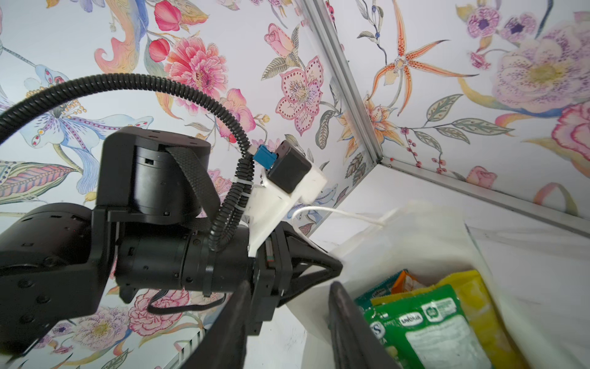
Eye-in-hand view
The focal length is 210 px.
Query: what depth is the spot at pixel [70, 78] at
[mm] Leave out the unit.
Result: 348
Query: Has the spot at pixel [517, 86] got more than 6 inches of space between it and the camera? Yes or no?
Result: yes
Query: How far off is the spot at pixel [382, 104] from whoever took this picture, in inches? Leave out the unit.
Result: 21.1
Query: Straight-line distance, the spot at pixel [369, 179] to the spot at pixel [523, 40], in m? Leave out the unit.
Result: 0.404
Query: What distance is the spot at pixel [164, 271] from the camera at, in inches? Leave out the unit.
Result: 6.7
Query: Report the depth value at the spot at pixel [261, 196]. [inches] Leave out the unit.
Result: 7.2
